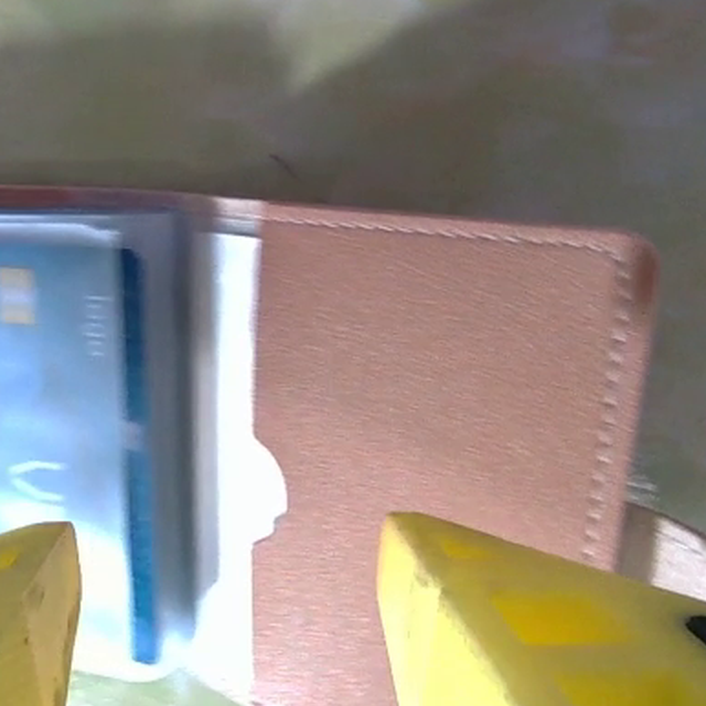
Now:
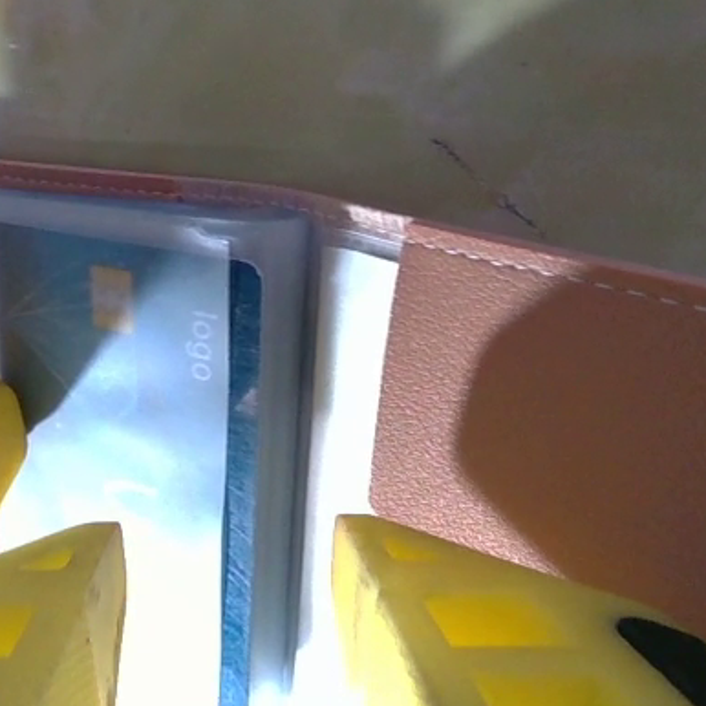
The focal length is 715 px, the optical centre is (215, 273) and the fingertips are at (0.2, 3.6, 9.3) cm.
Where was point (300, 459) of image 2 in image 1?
[184, 412]
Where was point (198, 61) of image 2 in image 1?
[84, 85]
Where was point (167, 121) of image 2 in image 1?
[56, 136]
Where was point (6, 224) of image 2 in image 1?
out of view
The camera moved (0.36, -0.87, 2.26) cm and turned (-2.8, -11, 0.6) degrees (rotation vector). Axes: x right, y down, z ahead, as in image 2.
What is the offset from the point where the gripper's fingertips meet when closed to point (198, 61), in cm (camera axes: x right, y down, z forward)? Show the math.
Match in image 1: (84, 85)
Lens distortion: small
Without the rotation = (84, 85) rotated by (2.8, 11, -0.6) degrees = (220, 51)
Disparity in x = 220 - 198 = 22 px
Pixels from centre = 220 - 215 = 5 px
Depth = (focal length × move right - pixels from centre × move ahead) / disparity = (715 × 0.36 - 5 × 2.26) / 22 = (257.4 - 11.3) / 22 = 246.1 / 22 = 11.2 cm
Right of the camera = (x - centre x) × depth / focal length = (198 - 215) × 11.2 / 715 = -0.3 cm
Down from the camera = (y - centre y) × depth / focal length = (61 - 273) × 11.2 / 715 = -3.3 cm
From the fingertips = (right, down, depth) - fingertips = (-0.3, -3.3, 11.2) - (0.2, 3.6, 9.3) = (-0.5, -6.9, 1.9) cm
Between the fingers? no
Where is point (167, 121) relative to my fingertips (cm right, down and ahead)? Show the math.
Match in image 1: (56, 136)
Lens distortion: small
Without the rotation = (56, 136) rotated by (2.8, 11, -0.6) degrees = (193, 104)
Disparity in x = 193 - 167 = 26 px
Pixels from centre = 193 - 215 = -22 px
Depth = (focal length × move right - pixels from centre × move ahead) / disparity = (715 × 0.36 - (-22) × 2.26) / 26 = (257.4 - (-49.72)) / 26 = 307.12 / 26 = 11.8 cm
Right of the camera = (x - centre x) × depth / focal length = (167 - 215) × 11.8 / 715 = -0.8 cm
Down from the camera = (y - centre y) × depth / focal length = (121 - 273) × 11.8 / 715 = -2.5 cm
From the fingertips = (right, down, depth) - fingertips = (-0.8, -2.5, 11.8) - (0.2, 3.6, 9.3) = (-1.0, -6.1, 2.5) cm
Between the fingers? no
